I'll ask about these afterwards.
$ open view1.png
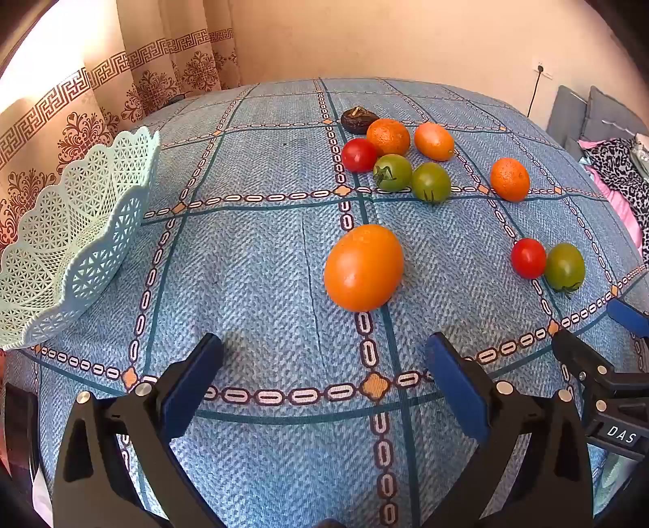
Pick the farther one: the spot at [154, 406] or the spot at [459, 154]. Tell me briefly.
The spot at [459, 154], it's more distant.

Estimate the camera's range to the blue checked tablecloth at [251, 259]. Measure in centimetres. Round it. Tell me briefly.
Close to 14 centimetres.

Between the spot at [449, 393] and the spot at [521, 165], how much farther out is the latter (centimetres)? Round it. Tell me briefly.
About 7 centimetres.

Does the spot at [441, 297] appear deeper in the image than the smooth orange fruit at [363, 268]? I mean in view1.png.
yes

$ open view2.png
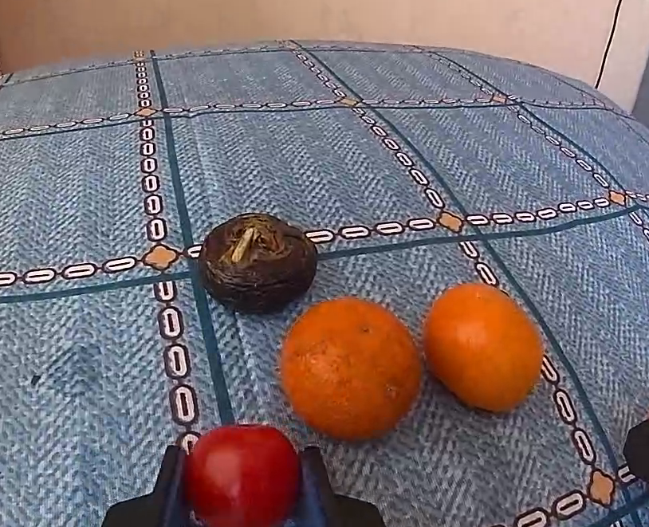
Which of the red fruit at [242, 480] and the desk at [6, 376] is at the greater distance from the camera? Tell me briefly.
Probably the desk.

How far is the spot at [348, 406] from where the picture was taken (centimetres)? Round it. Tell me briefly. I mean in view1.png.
The depth is 10 centimetres.

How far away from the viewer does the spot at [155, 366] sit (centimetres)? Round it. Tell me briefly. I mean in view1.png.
Roughly 10 centimetres.

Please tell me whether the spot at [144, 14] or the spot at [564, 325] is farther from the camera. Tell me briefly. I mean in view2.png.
The spot at [144, 14] is deeper.

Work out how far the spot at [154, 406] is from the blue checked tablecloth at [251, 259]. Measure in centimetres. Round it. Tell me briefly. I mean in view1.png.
I'd say 10 centimetres.

